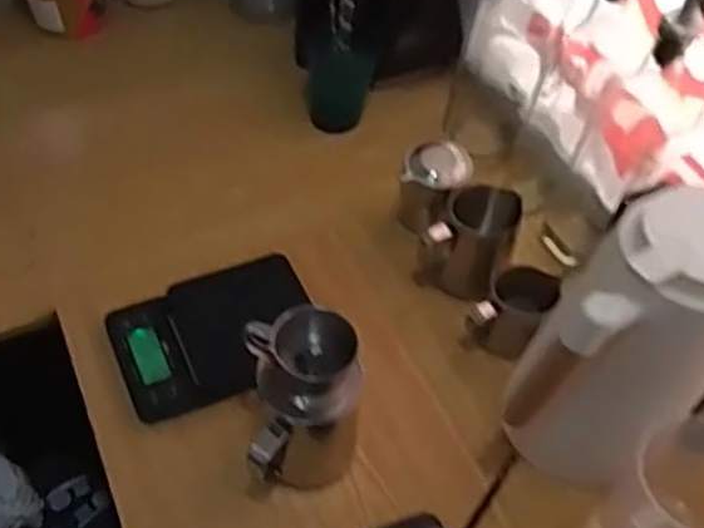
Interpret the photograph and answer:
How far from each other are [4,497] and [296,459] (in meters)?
0.452

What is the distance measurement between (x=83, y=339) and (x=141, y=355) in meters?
0.069

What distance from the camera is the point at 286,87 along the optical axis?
997mm

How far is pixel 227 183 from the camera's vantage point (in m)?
0.897

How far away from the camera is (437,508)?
65.5 cm

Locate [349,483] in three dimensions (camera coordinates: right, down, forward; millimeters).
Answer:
(-5, 190, 657)

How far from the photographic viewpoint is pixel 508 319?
2.425ft

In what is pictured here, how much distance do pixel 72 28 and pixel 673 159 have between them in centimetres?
70.8

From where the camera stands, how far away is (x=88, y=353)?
698 mm

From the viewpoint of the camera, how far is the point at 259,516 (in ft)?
2.035

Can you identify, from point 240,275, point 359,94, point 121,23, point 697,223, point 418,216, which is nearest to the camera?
point 697,223

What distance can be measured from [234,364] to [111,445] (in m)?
0.139

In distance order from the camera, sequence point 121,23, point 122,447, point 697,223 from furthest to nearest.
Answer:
point 121,23 > point 122,447 > point 697,223

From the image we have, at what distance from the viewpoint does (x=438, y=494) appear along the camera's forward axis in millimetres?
659

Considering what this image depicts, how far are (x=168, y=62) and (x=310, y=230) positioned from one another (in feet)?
1.182

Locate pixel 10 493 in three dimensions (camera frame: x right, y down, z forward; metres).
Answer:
(-0.418, 0.281, 0.857)

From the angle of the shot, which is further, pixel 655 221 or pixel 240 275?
pixel 240 275

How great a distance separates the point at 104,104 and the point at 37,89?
92mm

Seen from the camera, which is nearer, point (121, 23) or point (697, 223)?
point (697, 223)

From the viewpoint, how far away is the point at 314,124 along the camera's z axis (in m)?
0.930

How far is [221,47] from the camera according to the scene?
1037mm

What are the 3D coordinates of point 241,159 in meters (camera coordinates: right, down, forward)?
(-0.138, -0.124, 0.927)

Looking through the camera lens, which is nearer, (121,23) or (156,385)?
(156,385)
